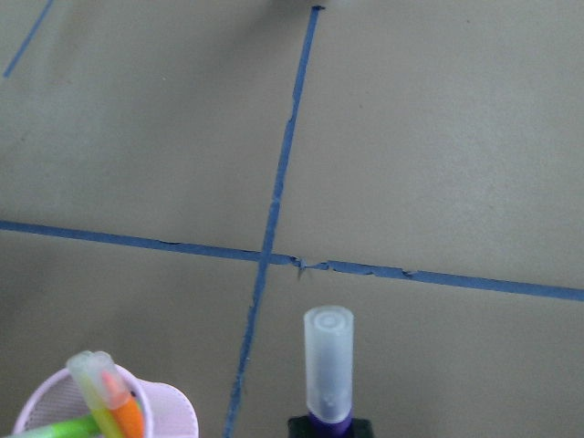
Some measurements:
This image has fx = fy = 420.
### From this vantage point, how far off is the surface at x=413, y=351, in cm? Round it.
Roughly 35 cm.

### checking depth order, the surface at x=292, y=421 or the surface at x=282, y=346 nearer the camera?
The surface at x=292, y=421.

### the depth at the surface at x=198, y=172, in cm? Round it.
Roughly 46 cm.

